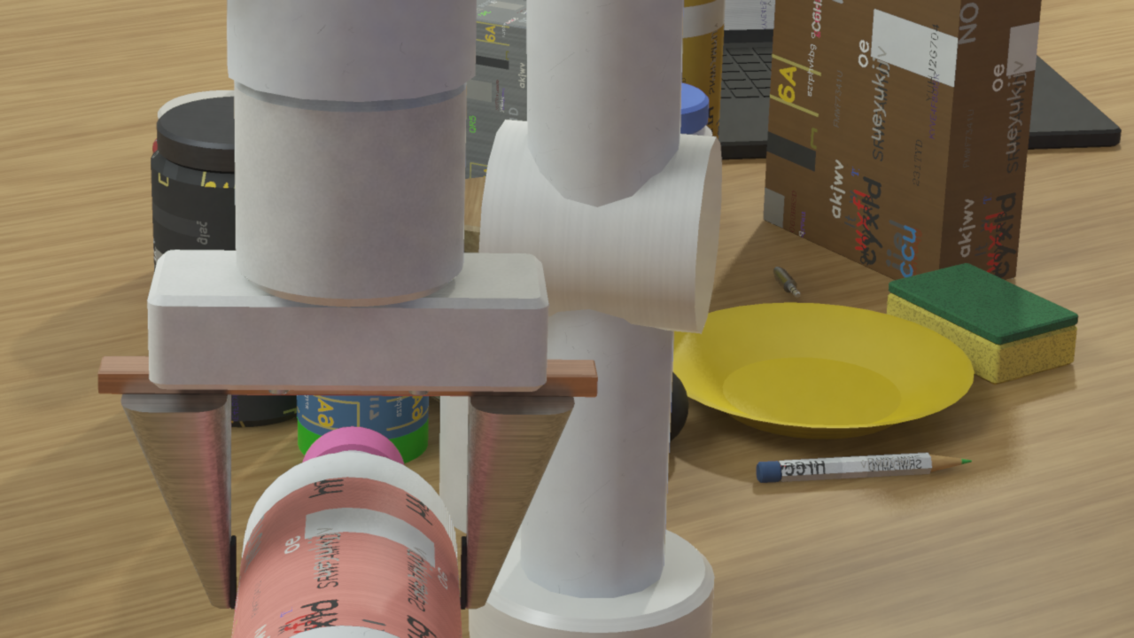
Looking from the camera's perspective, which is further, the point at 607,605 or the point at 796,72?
the point at 796,72

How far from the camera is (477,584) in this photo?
70.0cm

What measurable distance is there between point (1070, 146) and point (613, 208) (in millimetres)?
794

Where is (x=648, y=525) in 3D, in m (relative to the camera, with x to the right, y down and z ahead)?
(0.033, 0.084, 1.114)

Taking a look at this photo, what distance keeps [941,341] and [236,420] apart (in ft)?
1.198

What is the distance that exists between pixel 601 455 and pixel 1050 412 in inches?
14.74

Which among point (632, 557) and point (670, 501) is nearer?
point (632, 557)

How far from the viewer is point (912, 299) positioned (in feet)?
4.777

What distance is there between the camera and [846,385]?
1.402 m

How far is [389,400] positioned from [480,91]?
0.198 metres

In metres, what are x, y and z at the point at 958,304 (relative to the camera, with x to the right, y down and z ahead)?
(0.205, -0.008, 1.443)

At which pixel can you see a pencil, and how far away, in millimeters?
(853,467), 1304 millimeters

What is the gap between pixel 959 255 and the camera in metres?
1.525

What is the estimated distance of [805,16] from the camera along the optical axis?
1.568m

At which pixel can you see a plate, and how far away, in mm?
[819, 369], 1421 mm

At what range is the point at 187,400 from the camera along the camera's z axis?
0.674 m

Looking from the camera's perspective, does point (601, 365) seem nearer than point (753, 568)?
Yes

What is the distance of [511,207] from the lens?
3.454ft

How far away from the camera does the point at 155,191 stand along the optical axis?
1.318m
